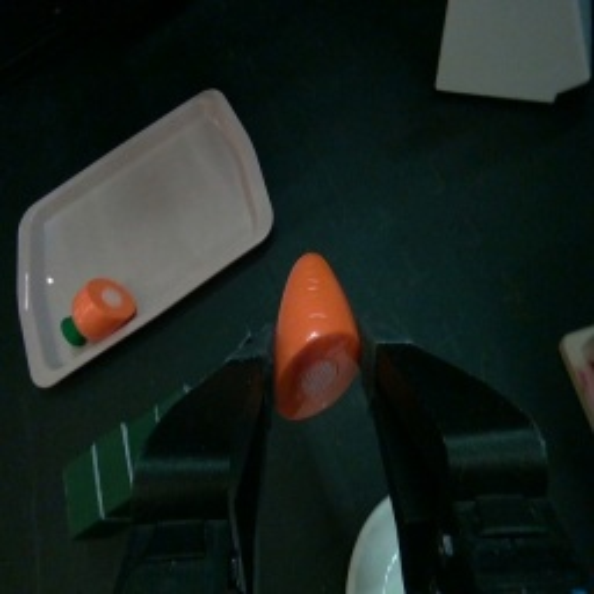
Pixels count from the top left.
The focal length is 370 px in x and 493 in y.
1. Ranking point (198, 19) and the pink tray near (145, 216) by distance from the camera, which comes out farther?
point (198, 19)
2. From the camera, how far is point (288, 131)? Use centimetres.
32.5
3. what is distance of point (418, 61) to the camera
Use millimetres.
325
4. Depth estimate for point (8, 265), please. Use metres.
0.341
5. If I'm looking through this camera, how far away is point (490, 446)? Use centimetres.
7.2
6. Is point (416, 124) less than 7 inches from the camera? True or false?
false
